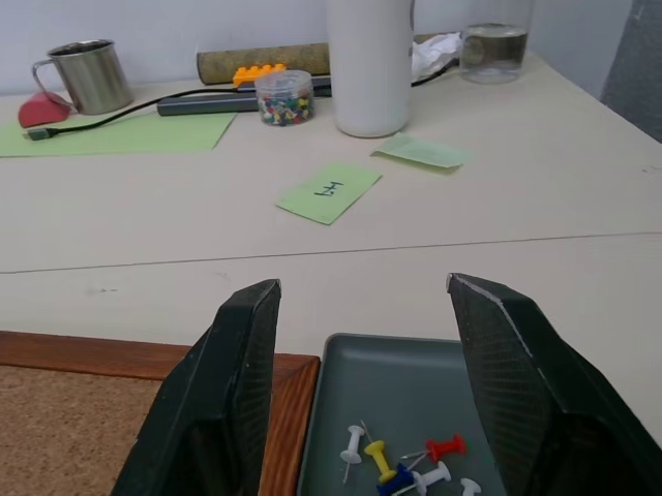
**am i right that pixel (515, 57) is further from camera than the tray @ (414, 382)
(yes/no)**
yes

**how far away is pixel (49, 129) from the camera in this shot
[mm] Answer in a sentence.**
The depth is 470 millimetres.

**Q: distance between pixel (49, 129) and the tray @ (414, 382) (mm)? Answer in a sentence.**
It's about 502 millimetres.

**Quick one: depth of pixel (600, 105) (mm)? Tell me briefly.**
Roughly 418 millimetres.

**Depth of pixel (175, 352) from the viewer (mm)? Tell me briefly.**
Approximately 195 millimetres.

